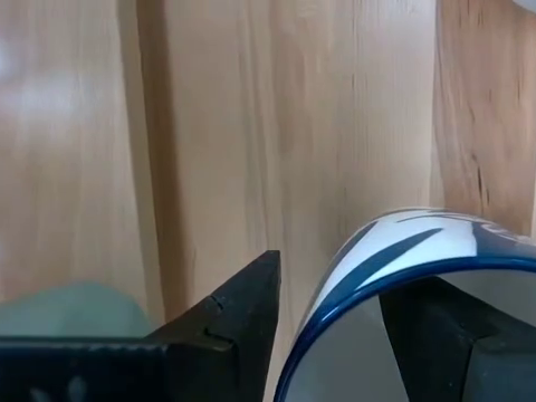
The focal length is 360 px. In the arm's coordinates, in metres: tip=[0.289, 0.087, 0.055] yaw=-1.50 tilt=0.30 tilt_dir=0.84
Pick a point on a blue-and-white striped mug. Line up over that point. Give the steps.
Blue-and-white striped mug: pixel (444, 257)
Going straight down, the gripper lands at: (333, 267)
Offset right in the image ≈ 0.026 m
Offset up in the image ≈ 0.014 m
Image right, in the arm's axes = (cos(yaw), sin(yaw)) = (cos(-1.50), sin(-1.50)) = (0.071, -0.997)
Image up, in the arm's axes = (-sin(yaw), cos(yaw)) = (0.997, 0.071)
Move = offset right × image right + offset up × image up = 0.026 × (0.071, -0.997) + 0.014 × (0.997, 0.071) = (0.016, -0.025) m
New position = tip + move = (0.289, 0.087) + (0.016, -0.025) = (0.305, 0.062) m
Length of the move = √(0.016² + (-0.025)²) = 0.030 m
Lined up before moving (within 0.02 m)? 0.030 ≥ 0.02, so no
